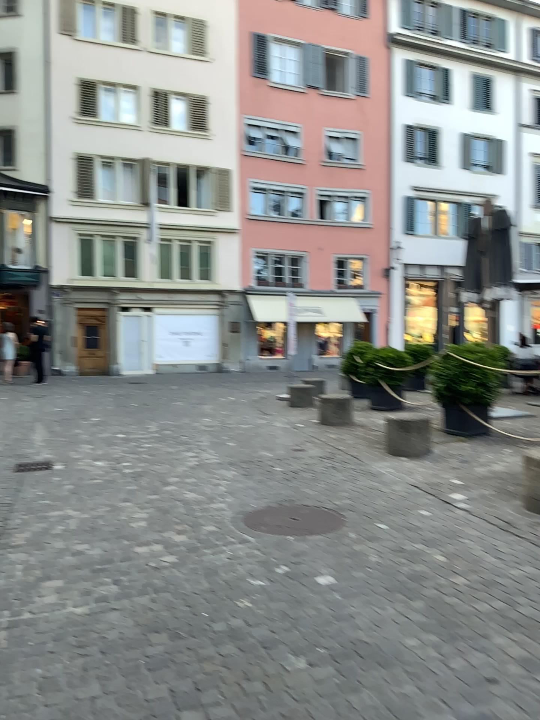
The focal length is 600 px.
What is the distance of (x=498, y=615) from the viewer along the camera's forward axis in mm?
2807

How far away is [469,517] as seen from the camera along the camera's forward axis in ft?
14.7

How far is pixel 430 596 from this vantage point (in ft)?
10.0

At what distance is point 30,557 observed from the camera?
12.5 feet

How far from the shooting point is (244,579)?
326 centimetres

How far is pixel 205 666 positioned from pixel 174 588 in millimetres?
800

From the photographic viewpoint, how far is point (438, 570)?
11.2ft

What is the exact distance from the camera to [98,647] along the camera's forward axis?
2605 millimetres

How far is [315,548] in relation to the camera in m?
3.78

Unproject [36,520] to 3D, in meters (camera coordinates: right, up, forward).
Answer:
(-1.75, -1.27, 4.53)

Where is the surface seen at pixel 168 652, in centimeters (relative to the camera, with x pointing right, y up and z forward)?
(-42, -127, 255)

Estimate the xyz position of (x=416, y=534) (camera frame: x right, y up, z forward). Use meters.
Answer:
(1.00, -1.23, 4.07)

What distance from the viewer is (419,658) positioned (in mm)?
2443

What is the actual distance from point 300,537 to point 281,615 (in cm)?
109
